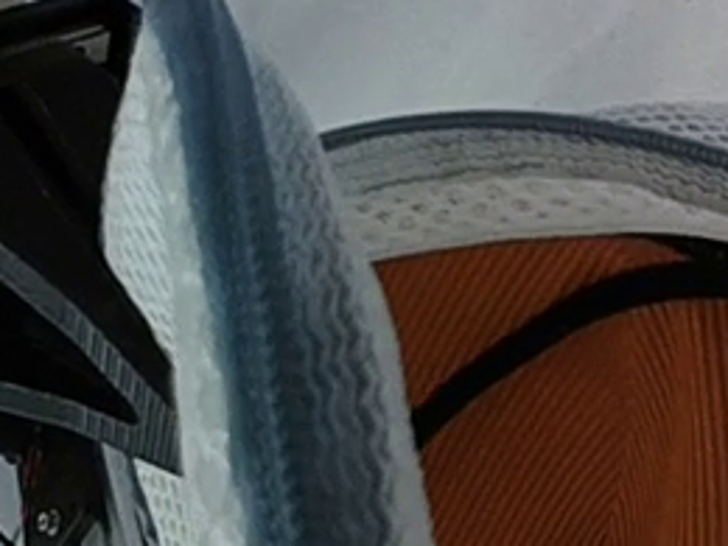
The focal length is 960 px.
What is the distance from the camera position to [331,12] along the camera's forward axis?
18.17 inches

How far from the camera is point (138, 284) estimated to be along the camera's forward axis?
0.16m

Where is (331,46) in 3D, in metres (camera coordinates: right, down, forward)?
(-0.015, -0.108, 0.451)

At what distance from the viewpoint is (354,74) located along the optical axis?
16.94 inches

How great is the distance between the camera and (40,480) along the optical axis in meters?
0.49

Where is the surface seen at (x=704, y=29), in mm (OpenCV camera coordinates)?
(107, -78, 285)

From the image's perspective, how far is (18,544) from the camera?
1.697 feet

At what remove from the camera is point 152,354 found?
0.16m

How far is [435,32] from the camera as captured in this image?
39.2 centimetres

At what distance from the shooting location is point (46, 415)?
189mm

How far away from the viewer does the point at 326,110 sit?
0.44 meters
